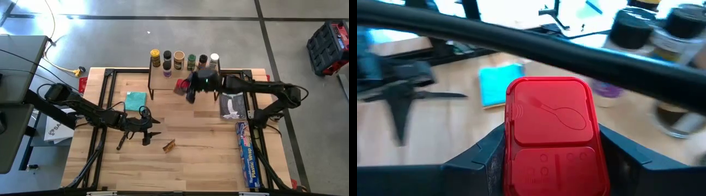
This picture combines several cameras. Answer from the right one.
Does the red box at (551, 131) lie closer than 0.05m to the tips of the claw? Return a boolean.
True
